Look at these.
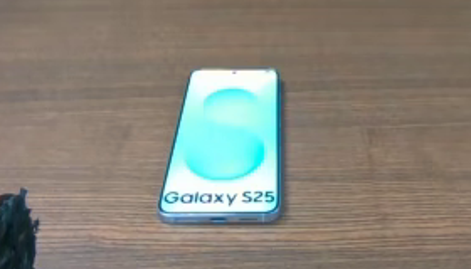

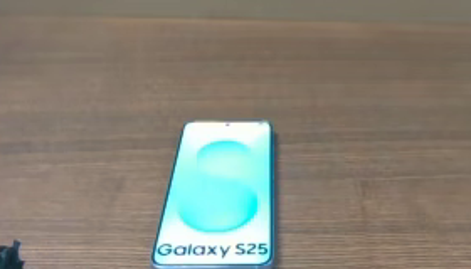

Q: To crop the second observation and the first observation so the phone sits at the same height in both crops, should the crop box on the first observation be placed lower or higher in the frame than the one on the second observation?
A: higher
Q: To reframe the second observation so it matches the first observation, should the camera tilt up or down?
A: down
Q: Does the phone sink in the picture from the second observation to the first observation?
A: no
